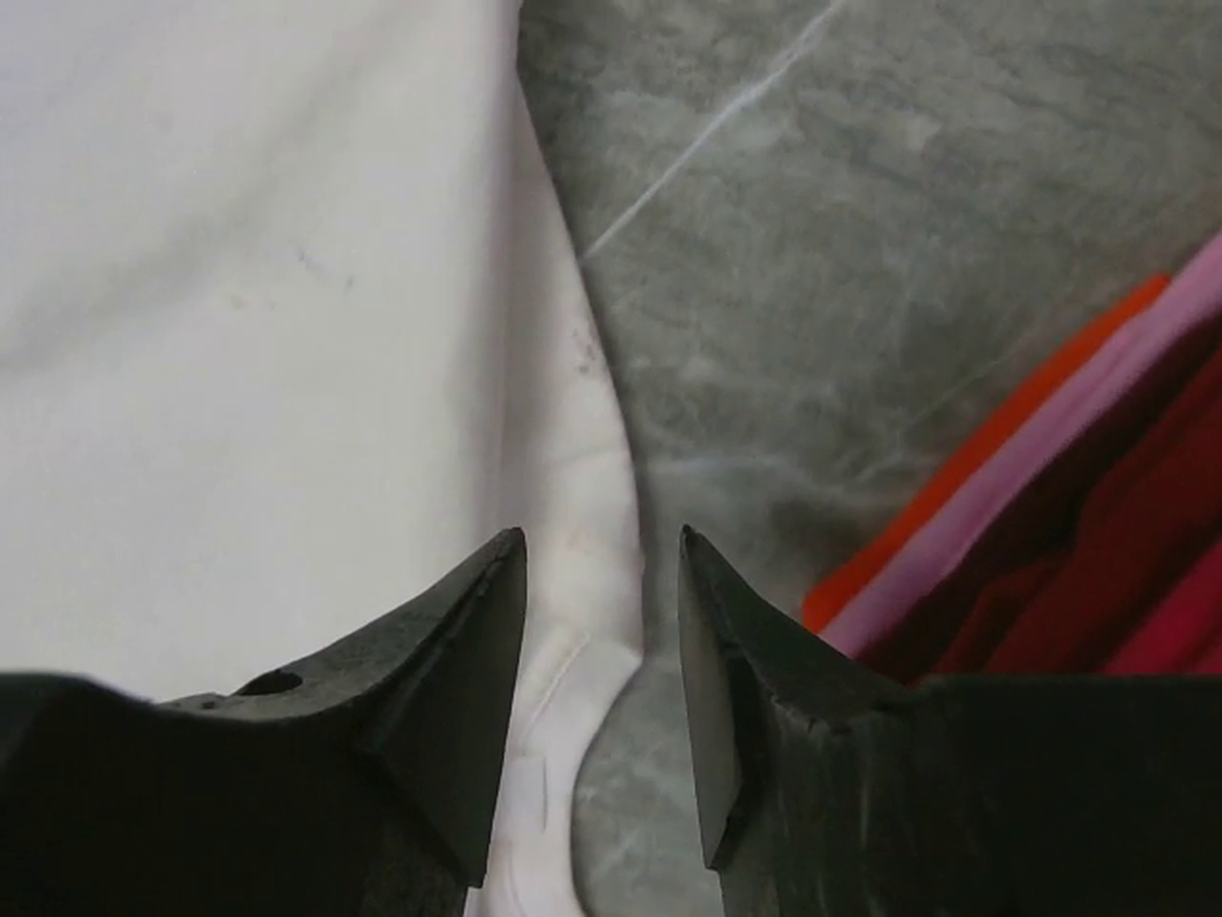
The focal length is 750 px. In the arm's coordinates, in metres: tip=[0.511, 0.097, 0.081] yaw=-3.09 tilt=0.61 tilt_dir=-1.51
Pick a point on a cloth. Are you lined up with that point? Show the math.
Cloth: at (302, 354)
Spot straight below the gripper: (611, 460)
Gap right in the picture ≈ -0.084 m
Gap up in the picture ≈ 0.030 m
Picture right, in the arm's axes = (cos(yaw), sin(yaw)) = (cos(-3.09), sin(-3.09)) = (-0.999, -0.052)
Picture up, in the arm's axes = (-sin(yaw), cos(yaw)) = (0.052, -0.999)
Move = gap right × picture right + gap up × picture up = -0.084 × (-0.999, -0.052) + 0.030 × (0.052, -0.999) = (0.085, -0.026) m
Goal = tip + move = (0.511, 0.097) + (0.085, -0.026) = (0.596, 0.071) m
Distance to move = √(0.085² + (-0.026)²) = 0.089 m
Lined up (within 0.02 m)? 0.089 ≥ 0.02, so no
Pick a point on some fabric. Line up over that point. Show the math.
Fabric: at (1190, 300)
Spot straight below the gripper: (611, 460)
Gap right in the picture ≈ 0.134 m
Gap up in the picture ≈ 0.046 m
Picture right, in the arm's axes = (cos(yaw), sin(yaw)) = (cos(-3.09), sin(-3.09)) = (-0.999, -0.052)
Picture up, in the arm's axes = (-sin(yaw), cos(yaw)) = (0.052, -0.999)
Move = gap right × picture right + gap up × picture up = 0.134 × (-0.999, -0.052) + 0.046 × (0.052, -0.999) = (-0.131, -0.053) m
Goal = tip + move = (0.511, 0.097) + (-0.131, -0.053) = (0.380, 0.044) m
Distance to move = √((-0.131)² + (-0.053)²) = 0.141 m
Lined up already (within 0.02 m)? 0.141 ≥ 0.02, so no
